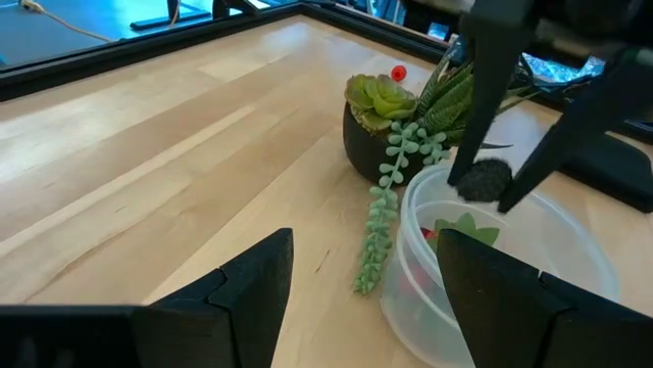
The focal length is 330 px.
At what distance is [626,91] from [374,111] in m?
0.170

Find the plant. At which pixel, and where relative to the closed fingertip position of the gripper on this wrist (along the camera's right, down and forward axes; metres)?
[388,99], offset (0.038, -0.092, 0.163)

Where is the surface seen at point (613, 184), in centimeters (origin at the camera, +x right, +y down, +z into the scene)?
(32.9, -0.4, 37.9)

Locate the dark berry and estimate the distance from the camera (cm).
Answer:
[483,179], 16.4 cm

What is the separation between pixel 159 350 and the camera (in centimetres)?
4.1

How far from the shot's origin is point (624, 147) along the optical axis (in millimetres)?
432

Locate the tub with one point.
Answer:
(546, 238)

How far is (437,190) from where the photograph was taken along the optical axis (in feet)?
0.644

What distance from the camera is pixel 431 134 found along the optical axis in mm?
264

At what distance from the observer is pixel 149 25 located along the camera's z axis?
104.45 inches

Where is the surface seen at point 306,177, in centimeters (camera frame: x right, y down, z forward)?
(-2.1, -1.0, 30.4)

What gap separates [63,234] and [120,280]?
54mm

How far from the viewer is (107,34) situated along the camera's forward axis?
2396 mm

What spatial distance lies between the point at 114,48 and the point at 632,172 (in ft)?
2.044

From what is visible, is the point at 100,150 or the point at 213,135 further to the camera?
the point at 213,135

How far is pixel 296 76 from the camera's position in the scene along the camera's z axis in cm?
45.4

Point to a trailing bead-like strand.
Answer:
[386, 204]

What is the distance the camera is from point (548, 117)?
0.538 metres

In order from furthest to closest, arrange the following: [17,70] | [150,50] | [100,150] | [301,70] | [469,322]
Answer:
[301,70] → [150,50] → [17,70] → [100,150] → [469,322]

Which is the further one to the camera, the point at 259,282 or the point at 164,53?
the point at 164,53
